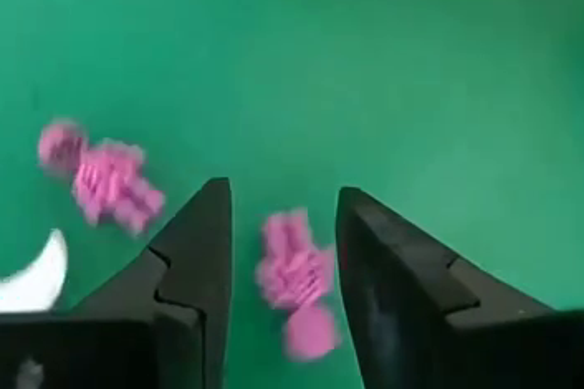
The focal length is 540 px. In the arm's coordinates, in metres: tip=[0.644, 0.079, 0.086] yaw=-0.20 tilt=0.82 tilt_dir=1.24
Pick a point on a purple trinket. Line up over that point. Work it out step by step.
Purple trinket: at (296, 292)
Going straight down, the gripper lands at: (251, 251)
Offset right in the image ≈ 0.010 m
Offset up in the image ≈ -0.011 m
Image right, in the arm's axes = (cos(yaw), sin(yaw)) = (cos(-0.20), sin(-0.20)) = (0.980, -0.199)
Image up, in the arm's axes = (-sin(yaw), cos(yaw)) = (0.199, 0.980)
Move = offset right × image right + offset up × image up = 0.010 × (0.980, -0.199) + (-0.011) × (0.199, 0.980) = (0.008, -0.013) m
Target = tip + move = (0.644, 0.079) + (0.008, -0.013) = (0.652, 0.066) m
Distance to move = √(0.008² + (-0.013)²) = 0.015 m
Lined up already (within 0.02 m)? 0.015 < 0.02, so yes
